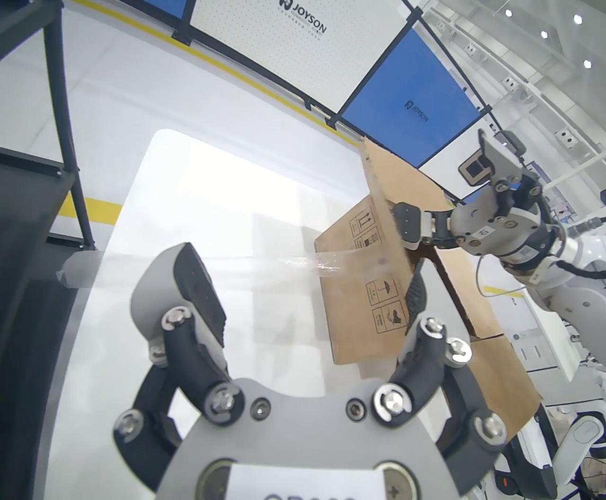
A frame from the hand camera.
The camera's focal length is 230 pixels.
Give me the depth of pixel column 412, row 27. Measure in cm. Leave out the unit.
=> 170.4
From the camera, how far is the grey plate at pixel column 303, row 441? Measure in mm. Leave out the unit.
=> 52
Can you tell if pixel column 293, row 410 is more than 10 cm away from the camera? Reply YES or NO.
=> NO
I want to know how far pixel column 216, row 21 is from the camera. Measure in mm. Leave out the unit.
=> 1585
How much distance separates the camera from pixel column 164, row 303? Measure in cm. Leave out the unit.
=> 8.1
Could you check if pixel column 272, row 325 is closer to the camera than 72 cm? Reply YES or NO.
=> YES
